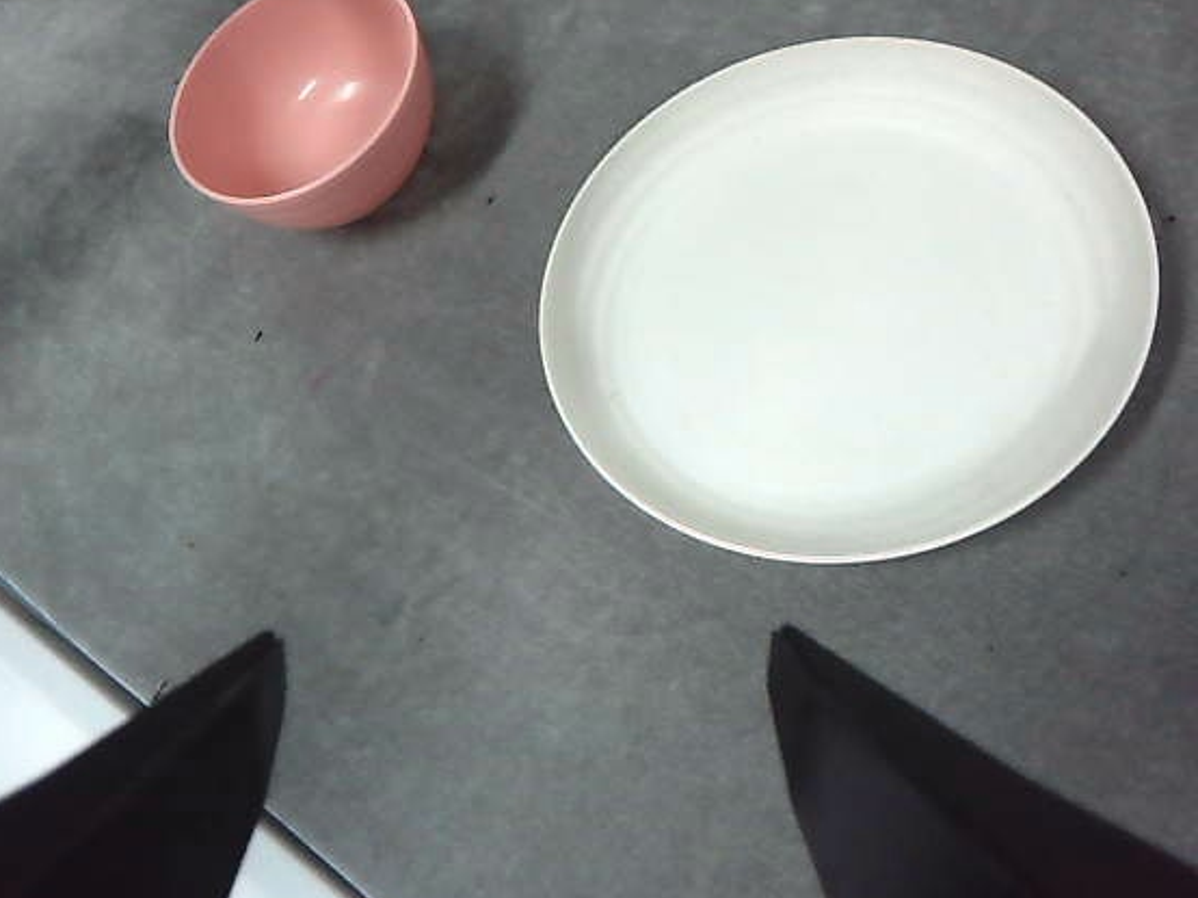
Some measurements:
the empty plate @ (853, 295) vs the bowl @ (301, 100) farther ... The bowl
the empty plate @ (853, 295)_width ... 20.3 centimeters
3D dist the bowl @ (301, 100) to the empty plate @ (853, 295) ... 27.8 centimeters
